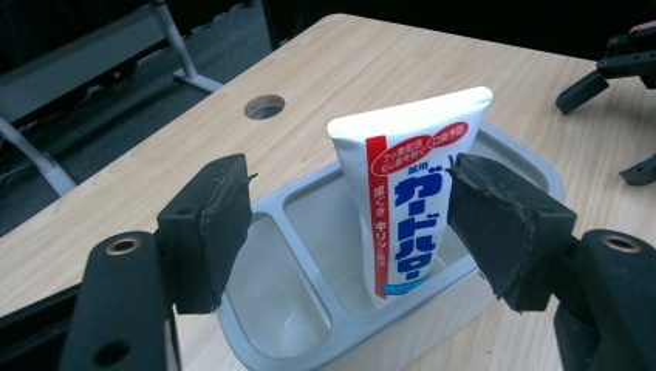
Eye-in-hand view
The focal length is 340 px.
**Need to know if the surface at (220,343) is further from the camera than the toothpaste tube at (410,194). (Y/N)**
Y

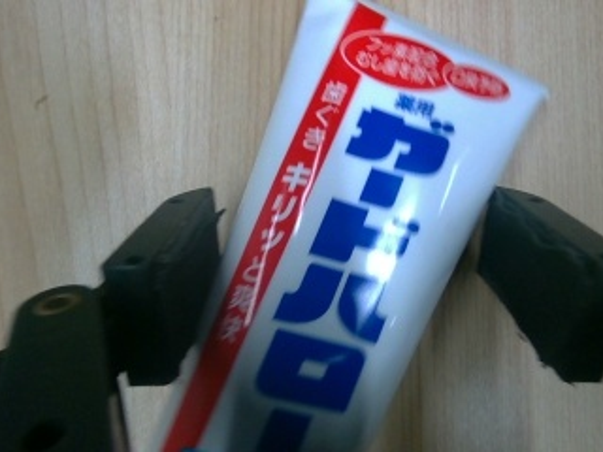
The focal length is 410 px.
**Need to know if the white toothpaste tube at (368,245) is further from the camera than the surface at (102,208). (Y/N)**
N

